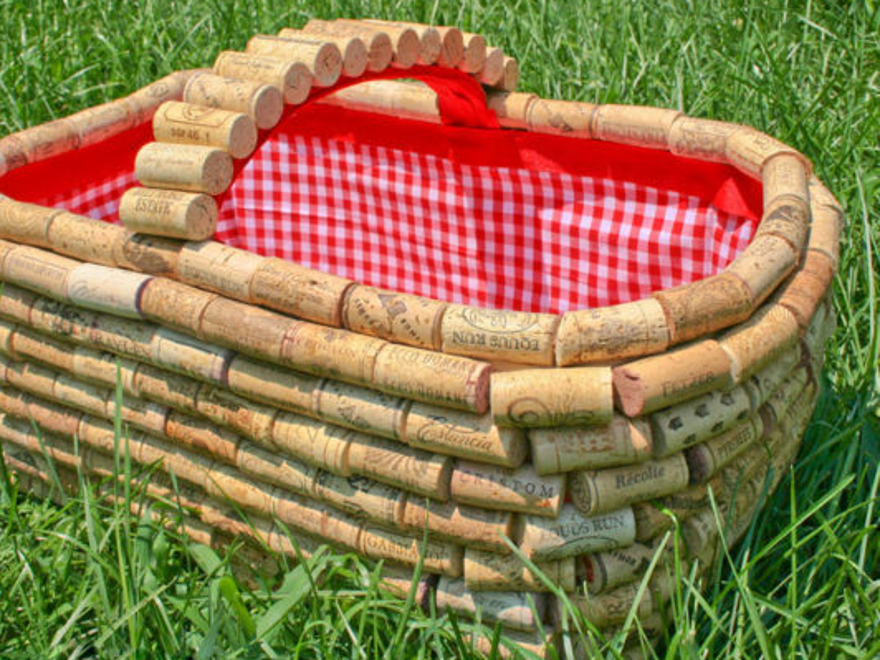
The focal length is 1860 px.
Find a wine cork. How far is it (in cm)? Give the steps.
Pixel: (591, 445)
Edges: (531, 454), (649, 439)
Size in the image = √((649 - 531)² + (454 - 439)²) = 119 px
Real size ≈ 4.2 cm
Depth = focal length · real size / size in the image = 1860 · 4.2 / 119 = 65.6 cm
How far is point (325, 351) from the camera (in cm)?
69.5
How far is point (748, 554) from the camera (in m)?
0.77
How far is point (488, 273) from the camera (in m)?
0.97
